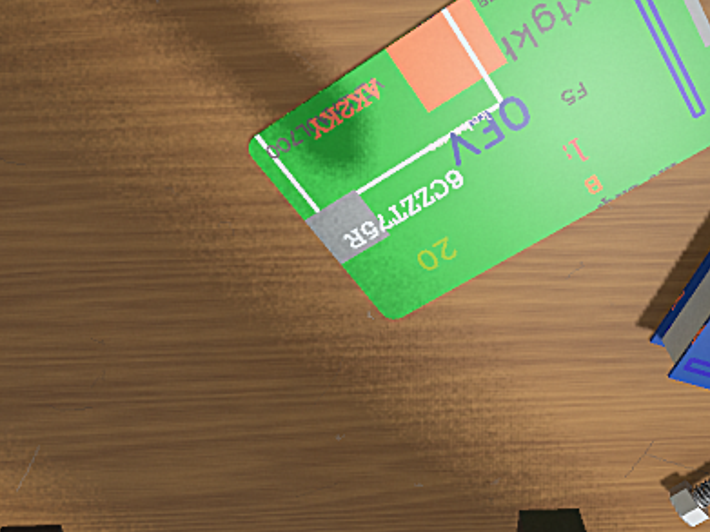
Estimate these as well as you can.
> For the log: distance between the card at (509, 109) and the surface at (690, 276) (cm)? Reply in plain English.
Estimated: 6.0 centimetres.
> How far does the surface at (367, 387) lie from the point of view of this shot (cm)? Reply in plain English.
About 20.4 centimetres.
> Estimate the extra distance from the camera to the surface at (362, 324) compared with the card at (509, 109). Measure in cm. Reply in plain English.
The surface at (362, 324) sits 2.8 centimetres further back.
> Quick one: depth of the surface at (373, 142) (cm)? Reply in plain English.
Depth: 16.9 centimetres.
